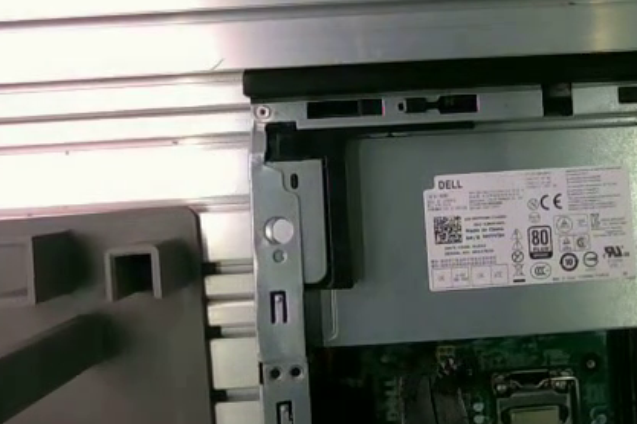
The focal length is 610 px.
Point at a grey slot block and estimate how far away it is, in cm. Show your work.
Position in the image: (49, 266)
Edge pixels: (23, 238), (31, 305)
Span in pixels = sqrt((31 - 23)^2 + (305 - 238)^2) = 67 px
Real span: about 3.7 cm
Depth = focal length * real span / span in pixels = 610 * 3.7 / 67 = 33.7 cm
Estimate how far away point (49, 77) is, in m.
0.379
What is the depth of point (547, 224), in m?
0.224
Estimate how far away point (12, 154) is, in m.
0.378
